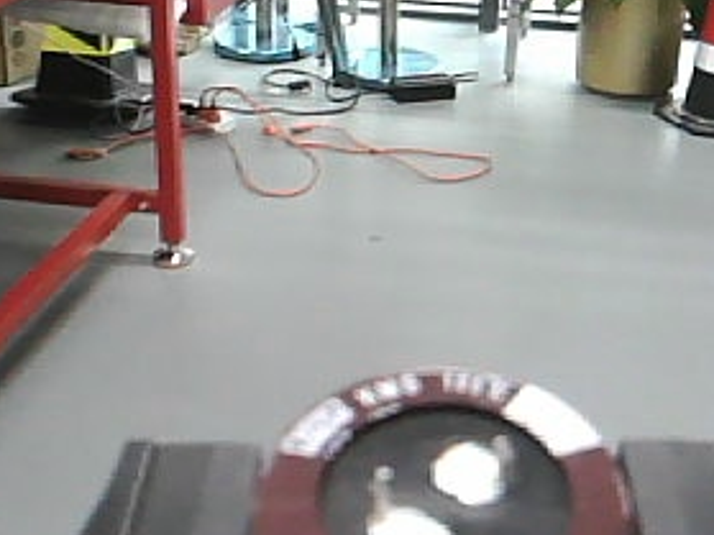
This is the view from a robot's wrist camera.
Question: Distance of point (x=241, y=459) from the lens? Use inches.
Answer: 4.2 inches

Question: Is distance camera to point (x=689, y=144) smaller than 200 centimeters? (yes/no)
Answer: no

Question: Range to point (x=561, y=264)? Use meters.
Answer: 2.458 meters

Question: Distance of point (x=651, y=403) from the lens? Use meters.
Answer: 2.024 meters

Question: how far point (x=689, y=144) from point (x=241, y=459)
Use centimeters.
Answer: 304.3 centimeters

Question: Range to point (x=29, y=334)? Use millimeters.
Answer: 2277 millimeters

